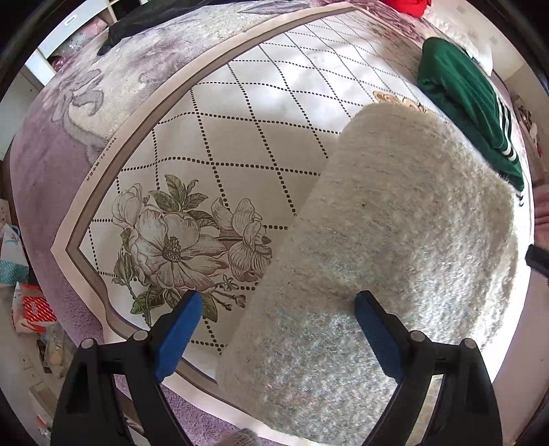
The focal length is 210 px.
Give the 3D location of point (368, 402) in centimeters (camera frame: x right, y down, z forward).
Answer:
(5.9, 10.8, 9.1)

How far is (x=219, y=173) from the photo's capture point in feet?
0.637

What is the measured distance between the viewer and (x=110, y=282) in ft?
0.552

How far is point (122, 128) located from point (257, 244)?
227 millimetres

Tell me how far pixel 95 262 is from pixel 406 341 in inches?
10.71

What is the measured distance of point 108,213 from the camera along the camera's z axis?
179mm

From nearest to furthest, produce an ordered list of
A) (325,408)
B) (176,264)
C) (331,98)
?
1. (325,408)
2. (176,264)
3. (331,98)

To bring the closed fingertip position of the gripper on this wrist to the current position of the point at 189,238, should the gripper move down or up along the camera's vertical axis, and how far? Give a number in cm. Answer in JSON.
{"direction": "up", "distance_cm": 2.8}

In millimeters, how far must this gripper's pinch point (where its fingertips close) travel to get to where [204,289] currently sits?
82

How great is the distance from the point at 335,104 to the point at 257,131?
0.110 metres

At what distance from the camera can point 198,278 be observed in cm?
18.0

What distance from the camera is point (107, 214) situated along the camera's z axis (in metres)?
0.179

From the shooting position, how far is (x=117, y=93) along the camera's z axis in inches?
7.91

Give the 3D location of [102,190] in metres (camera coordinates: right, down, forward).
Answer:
(-0.199, -0.047, 0.182)

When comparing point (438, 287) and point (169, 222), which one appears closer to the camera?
point (438, 287)

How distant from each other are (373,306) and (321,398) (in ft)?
0.220

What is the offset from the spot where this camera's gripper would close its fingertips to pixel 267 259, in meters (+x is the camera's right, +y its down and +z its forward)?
(-0.007, -0.009, 0.061)

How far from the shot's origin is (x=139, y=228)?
174mm

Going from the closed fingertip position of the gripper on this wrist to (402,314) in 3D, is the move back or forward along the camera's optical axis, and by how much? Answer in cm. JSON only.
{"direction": "back", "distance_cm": 3.4}

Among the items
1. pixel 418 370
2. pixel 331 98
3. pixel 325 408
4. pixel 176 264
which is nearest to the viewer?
pixel 418 370

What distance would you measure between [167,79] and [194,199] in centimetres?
19.8

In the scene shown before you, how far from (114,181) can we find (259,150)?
16.9 cm

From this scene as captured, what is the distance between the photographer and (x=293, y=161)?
20.6cm

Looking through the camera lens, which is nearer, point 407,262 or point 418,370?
point 418,370

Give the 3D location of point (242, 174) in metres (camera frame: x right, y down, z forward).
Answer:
(-0.031, -0.055, 0.198)

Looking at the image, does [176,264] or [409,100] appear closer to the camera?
[176,264]

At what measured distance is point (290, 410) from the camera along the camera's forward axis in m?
0.093
